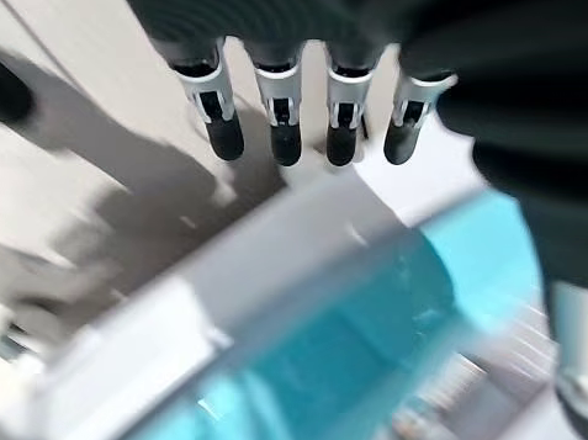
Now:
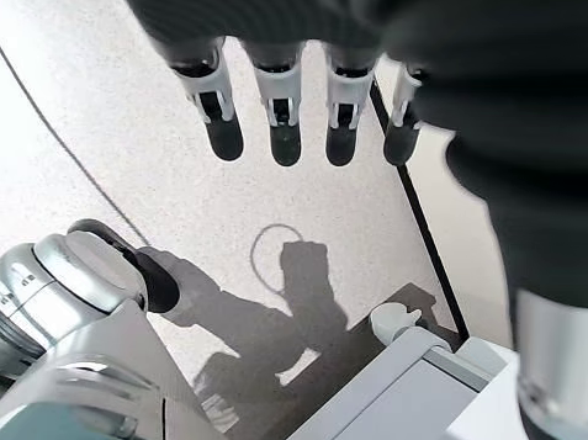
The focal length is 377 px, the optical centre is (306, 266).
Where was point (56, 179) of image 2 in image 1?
out of view
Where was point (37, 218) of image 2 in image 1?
out of view
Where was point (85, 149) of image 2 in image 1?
out of view
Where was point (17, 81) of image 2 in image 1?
out of view
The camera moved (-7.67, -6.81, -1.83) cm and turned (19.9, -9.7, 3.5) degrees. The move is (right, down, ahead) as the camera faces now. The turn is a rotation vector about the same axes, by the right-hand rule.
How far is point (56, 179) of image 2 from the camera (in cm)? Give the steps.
In image 1: out of view, so can't triangulate
Estimated depth: about 55.7 cm
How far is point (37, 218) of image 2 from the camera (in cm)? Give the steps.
In image 1: out of view, so can't triangulate
Estimated depth: about 55.8 cm
